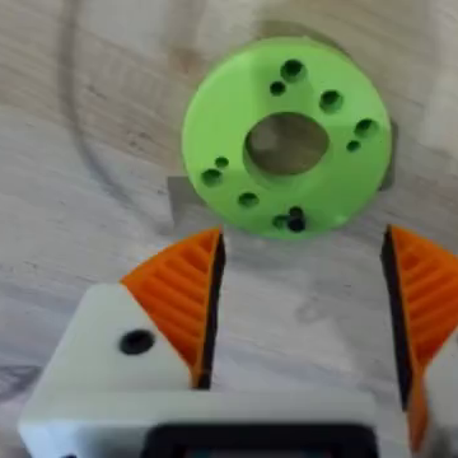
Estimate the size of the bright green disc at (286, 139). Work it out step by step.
Actual size ≈ 8.6 cm
Edge pixels: (213, 208), (360, 71)
Size in the image = sqrt((360 - 213)^2 + (208 - 71)^2) = 201 px
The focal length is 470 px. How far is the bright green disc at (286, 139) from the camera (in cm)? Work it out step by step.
Depth = focal length * actual size / size in the image = 470 * 8.6 / 201 = 20.1 cm
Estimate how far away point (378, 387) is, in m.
0.31
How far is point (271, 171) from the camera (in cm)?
22.1
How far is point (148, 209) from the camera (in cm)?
23.3
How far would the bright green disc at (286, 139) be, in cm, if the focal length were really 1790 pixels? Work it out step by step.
Depth = focal length * actual size / size in the image = 1790 * 8.6 / 201 = 76.6 cm
